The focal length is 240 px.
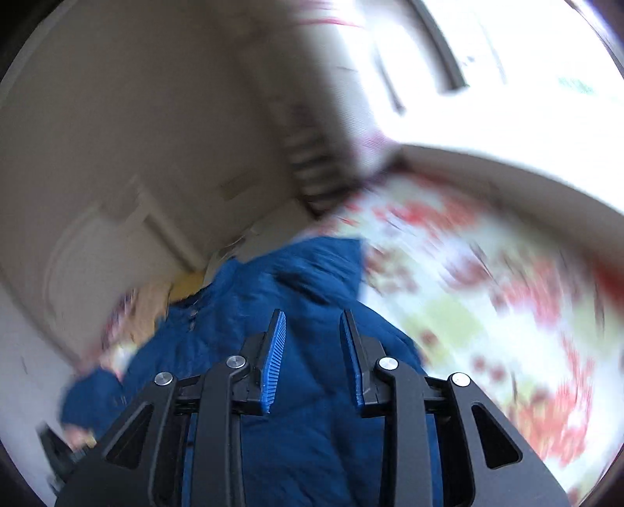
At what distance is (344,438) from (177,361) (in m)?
0.293

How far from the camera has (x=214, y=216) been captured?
1044 mm

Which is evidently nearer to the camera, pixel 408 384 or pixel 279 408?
pixel 408 384

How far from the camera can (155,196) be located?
3.012 feet

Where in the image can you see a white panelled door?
(97,254)

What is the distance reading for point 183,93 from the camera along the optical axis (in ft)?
2.467

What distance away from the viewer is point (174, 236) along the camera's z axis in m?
1.012

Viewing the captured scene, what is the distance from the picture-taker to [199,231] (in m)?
1.052

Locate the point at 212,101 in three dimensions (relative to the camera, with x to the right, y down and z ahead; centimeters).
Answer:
(-43.9, -68.3, 81.1)

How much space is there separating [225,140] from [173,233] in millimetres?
496

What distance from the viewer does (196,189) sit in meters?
0.968

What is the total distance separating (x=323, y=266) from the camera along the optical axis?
0.815 feet

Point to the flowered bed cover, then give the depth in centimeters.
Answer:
(487, 304), 16.3 centimeters

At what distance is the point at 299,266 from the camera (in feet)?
0.867

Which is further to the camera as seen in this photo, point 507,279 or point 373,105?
point 373,105

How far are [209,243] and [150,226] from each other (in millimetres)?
319

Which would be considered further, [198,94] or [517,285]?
[198,94]

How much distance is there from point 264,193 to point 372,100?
804 mm

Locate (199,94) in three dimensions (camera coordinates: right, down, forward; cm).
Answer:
(-49.8, -71.5, 77.6)
